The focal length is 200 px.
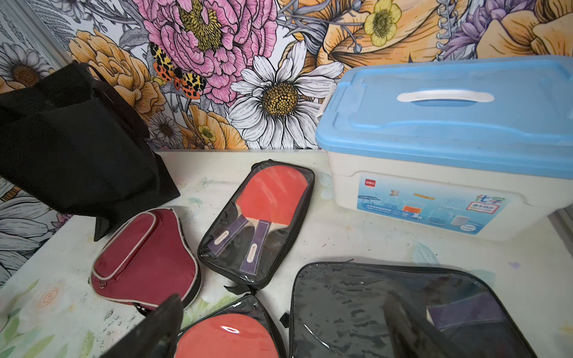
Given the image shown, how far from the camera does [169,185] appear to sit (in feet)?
1.815

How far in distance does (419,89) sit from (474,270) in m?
0.280

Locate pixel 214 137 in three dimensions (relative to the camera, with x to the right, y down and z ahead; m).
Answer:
(-0.231, -0.159, 0.688)

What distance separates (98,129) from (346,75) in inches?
19.41

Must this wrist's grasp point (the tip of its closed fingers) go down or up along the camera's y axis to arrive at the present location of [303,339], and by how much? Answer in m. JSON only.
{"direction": "down", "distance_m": 0.147}

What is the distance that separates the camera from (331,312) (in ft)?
0.953

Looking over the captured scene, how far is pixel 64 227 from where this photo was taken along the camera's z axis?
560 millimetres

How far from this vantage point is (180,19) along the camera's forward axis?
0.460 m

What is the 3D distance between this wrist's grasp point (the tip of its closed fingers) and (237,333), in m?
0.262

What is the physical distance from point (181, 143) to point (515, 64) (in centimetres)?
86.5

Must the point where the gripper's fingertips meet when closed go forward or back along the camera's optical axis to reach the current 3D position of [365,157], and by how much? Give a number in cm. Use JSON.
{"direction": "forward", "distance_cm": 20.1}

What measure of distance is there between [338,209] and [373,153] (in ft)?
0.589

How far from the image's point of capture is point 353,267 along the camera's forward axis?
31.9cm

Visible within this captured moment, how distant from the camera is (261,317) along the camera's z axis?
0.308 metres

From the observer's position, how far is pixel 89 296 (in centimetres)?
41.2

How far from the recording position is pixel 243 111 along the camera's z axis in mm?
589

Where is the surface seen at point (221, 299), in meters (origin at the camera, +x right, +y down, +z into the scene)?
(-0.105, 0.186, 0.356)

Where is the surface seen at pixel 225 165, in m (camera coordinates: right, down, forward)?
(-0.170, -0.060, 0.608)

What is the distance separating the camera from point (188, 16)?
0.452 metres

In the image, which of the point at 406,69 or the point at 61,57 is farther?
the point at 61,57

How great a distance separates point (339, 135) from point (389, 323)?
0.798 feet

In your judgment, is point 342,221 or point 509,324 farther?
point 342,221

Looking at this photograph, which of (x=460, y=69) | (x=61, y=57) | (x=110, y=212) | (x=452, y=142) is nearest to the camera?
(x=452, y=142)

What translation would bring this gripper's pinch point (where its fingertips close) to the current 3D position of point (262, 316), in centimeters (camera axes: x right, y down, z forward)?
(-3.0, 13.5, 21.4)

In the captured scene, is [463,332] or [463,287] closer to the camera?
[463,332]

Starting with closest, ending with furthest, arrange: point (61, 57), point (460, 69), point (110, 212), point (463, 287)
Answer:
point (463, 287) → point (460, 69) → point (110, 212) → point (61, 57)

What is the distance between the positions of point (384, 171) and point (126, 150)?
0.502 meters
